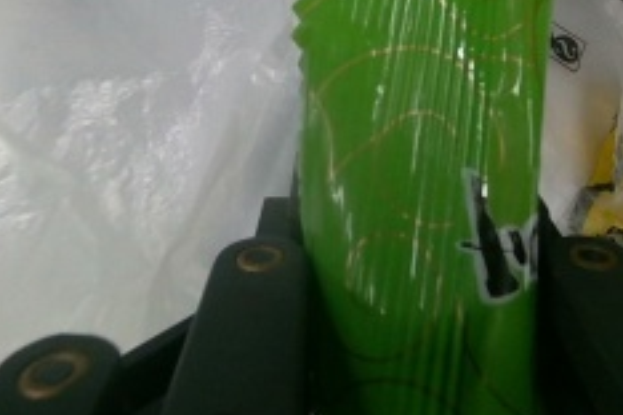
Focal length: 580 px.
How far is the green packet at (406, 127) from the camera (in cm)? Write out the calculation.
Physical size ≈ 3.2 cm
Edge pixels: (306, 121), (539, 135)
Size in pixels = √((539 - 306)² + (135 - 121)²) = 233 px
Depth = focal length × physical size / size in pixels = 580 × 3.2 / 233 = 8.0 cm
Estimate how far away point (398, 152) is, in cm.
7.5
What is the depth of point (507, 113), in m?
0.08
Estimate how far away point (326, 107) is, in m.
0.08
